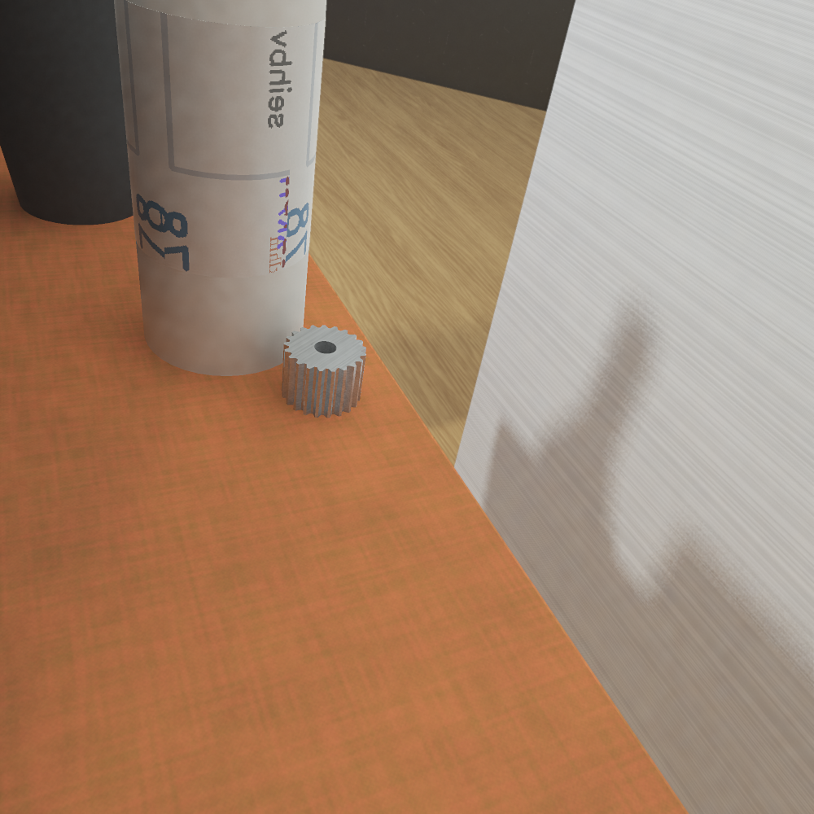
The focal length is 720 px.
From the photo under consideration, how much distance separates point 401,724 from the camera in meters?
0.17

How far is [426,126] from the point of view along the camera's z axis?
2780 millimetres

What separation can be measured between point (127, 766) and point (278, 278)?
153mm

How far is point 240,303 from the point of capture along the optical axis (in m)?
0.24

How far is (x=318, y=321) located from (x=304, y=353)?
0.06 meters

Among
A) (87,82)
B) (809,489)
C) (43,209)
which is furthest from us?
(809,489)

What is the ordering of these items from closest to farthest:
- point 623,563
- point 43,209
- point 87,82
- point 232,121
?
point 232,121, point 87,82, point 43,209, point 623,563

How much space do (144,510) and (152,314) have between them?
3.12 inches

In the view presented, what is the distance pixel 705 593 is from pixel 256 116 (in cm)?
55.6

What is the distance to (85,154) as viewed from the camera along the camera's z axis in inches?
12.12

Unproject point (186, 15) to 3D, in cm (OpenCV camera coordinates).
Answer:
(-5.7, -10.2, 18.6)

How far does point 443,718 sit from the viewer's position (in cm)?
16.9

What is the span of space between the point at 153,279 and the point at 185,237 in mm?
25

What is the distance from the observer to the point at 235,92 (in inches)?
7.85

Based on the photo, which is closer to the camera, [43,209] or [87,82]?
[87,82]

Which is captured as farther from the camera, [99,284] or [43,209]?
[43,209]

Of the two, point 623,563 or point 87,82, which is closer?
point 87,82

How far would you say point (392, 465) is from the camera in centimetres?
23.5

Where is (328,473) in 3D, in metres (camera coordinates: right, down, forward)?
(-0.025, 0.021, 0.228)

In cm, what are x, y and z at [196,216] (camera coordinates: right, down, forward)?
(-6.5, -5.8, 22.1)

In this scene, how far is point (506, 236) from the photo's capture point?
82.01 inches

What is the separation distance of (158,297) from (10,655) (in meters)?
0.12

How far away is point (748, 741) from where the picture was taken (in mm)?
591
